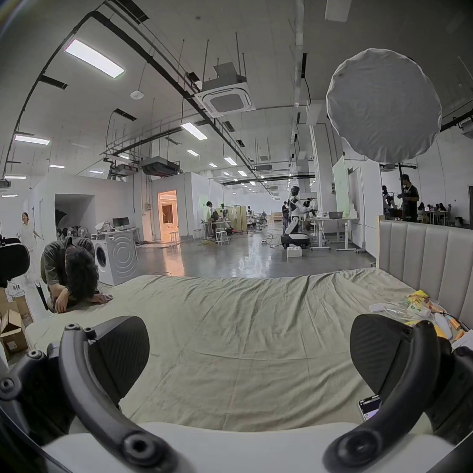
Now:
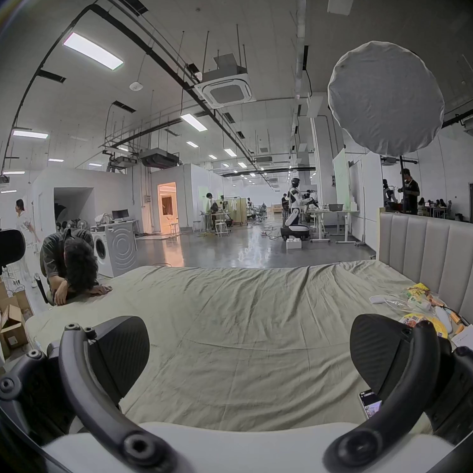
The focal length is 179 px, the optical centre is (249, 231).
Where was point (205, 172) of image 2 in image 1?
[205, 180]
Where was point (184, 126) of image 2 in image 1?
[185, 135]
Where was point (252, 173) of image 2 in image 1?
[252, 181]
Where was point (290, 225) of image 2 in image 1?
[290, 234]
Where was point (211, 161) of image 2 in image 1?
[211, 169]
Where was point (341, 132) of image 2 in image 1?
[340, 140]
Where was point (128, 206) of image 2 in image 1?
[128, 214]
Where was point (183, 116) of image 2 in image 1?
[183, 125]
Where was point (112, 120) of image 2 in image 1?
[113, 127]
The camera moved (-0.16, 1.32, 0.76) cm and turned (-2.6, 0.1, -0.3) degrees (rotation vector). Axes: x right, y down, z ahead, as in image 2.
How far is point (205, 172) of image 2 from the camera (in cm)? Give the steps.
In image 1: (205, 180)
Lens distortion: small
With the camera's turn undone = (205, 180) rotated by (2.6, -0.1, 0.3) degrees = (204, 171)
Parallax in x = 204 - 205 = -1 px, too small to triangulate
Estimated depth: about 778.2 cm
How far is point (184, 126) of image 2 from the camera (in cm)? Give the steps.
In image 1: (185, 135)
Lens distortion: too large to triangulate
Estimated depth: about 635.8 cm
